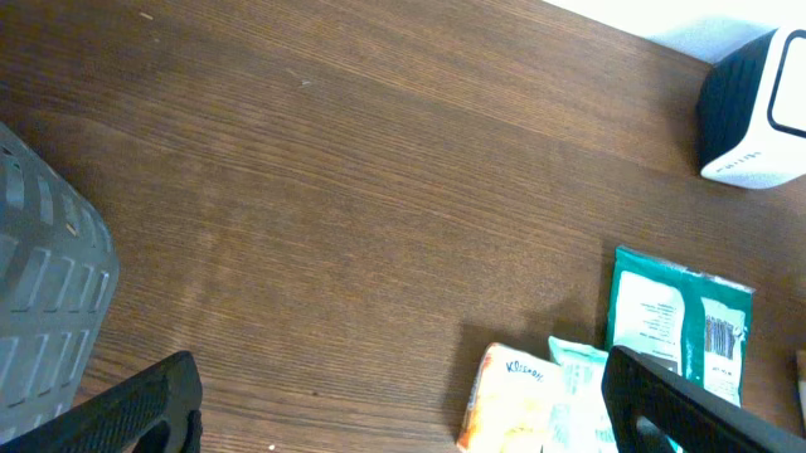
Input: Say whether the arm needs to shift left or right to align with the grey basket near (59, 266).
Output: left
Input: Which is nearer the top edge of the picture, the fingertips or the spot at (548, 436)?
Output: the fingertips
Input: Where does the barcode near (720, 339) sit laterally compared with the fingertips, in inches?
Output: 10.6 inches right
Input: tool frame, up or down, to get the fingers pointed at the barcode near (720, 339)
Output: down
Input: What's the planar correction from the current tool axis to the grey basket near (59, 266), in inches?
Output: 6.2 inches left, then 1.0 inches down
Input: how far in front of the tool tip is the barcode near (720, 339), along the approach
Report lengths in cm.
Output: 19.6 centimeters
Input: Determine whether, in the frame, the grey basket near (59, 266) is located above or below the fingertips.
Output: above
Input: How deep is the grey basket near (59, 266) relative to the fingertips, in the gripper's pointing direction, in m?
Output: 0.088 meters
